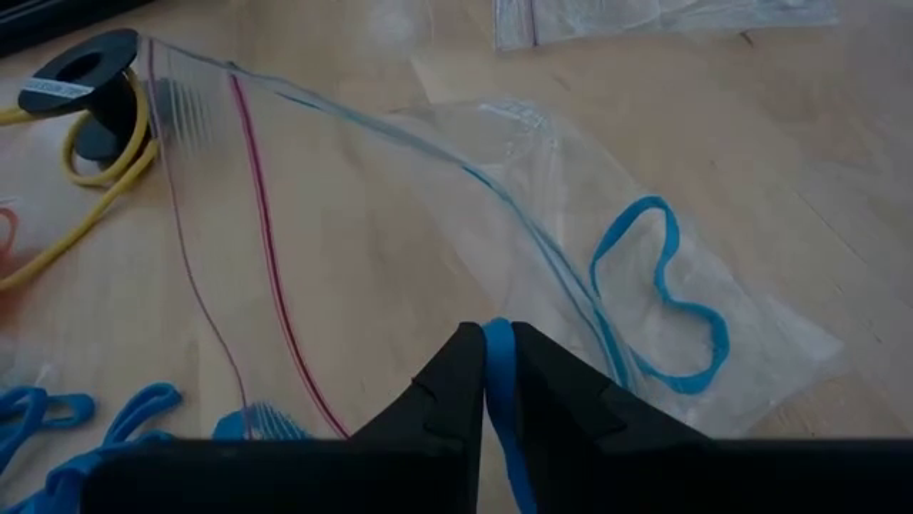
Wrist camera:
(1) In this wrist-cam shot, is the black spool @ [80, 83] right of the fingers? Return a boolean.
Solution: false
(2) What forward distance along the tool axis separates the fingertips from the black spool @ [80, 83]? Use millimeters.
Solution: ~146 millimeters
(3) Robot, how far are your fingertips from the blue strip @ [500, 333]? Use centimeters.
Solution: ~1.0 centimeters
